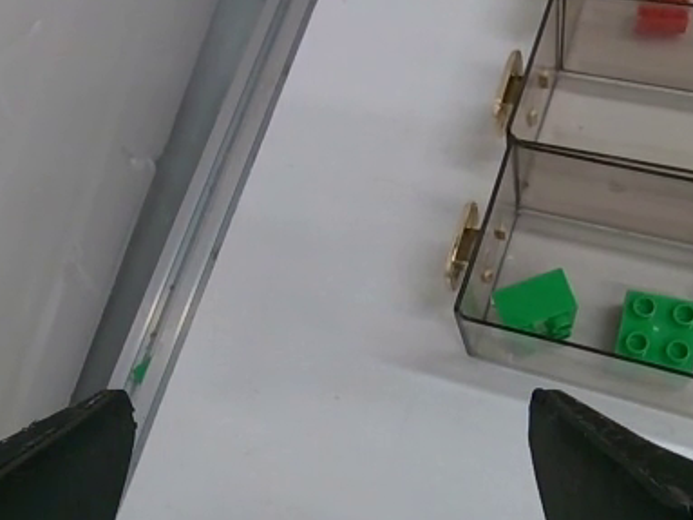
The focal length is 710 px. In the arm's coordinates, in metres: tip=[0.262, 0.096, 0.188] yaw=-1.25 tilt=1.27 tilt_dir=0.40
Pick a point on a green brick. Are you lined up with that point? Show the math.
Green brick: at (659, 334)
Going straight down, the gripper lands at: (431, 507)
Gap right in the image ≈ 0.100 m
Gap up in the image ≈ 0.065 m
Image right, in the arm's axes = (cos(yaw), sin(yaw)) = (cos(-1.25), sin(-1.25)) = (0.315, -0.949)
Image up, in the arm's axes = (-sin(yaw), cos(yaw)) = (0.949, 0.315)
Move = gap right × image right + gap up × image up = 0.100 × (0.315, -0.949) + 0.065 × (0.949, 0.315) = (0.093, -0.074) m
Goal = tip + move = (0.262, 0.096) + (0.093, -0.074) = (0.355, 0.022) m
Distance to move = √(0.093² + (-0.074)²) = 0.119 m
Lined up (within 0.02 m)? 0.119 ≥ 0.02, so no
